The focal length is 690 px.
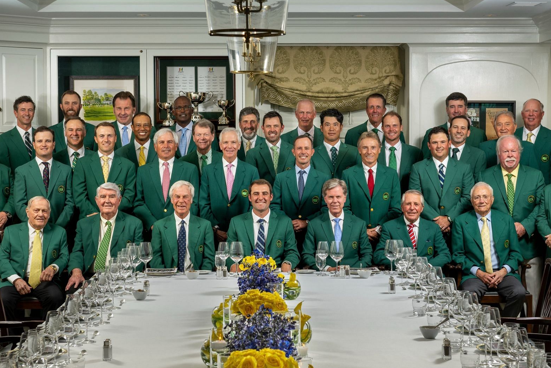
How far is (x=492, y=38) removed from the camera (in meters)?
7.22

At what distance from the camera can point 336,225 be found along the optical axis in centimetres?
515

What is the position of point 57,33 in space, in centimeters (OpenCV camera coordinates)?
(-223, -154, 702)

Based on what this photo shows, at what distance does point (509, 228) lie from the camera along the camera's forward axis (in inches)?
202

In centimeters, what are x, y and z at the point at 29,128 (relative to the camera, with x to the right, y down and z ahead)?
(-234, -53, 652)

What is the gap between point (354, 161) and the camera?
6184mm

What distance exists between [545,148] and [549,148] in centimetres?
3

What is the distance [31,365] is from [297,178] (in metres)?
3.56

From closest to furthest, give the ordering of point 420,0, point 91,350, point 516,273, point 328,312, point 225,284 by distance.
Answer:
point 91,350
point 328,312
point 225,284
point 516,273
point 420,0

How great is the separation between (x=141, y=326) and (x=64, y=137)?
3960 mm

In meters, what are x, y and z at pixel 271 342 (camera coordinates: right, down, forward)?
(-0.01, 0.44, 1.92)

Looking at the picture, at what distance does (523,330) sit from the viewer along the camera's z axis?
8.37ft

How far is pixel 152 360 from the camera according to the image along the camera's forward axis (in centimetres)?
261

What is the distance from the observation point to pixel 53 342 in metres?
2.64

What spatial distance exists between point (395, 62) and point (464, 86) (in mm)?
827

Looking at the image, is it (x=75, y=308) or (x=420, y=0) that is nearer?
(x=75, y=308)

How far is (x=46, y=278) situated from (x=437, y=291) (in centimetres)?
281

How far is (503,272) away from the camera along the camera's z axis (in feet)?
16.4

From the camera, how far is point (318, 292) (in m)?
3.94

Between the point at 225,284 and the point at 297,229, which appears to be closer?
the point at 225,284

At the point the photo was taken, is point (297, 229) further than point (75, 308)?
Yes

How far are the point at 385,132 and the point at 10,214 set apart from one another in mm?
3409

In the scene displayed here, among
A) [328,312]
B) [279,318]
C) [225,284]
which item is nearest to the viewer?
[279,318]
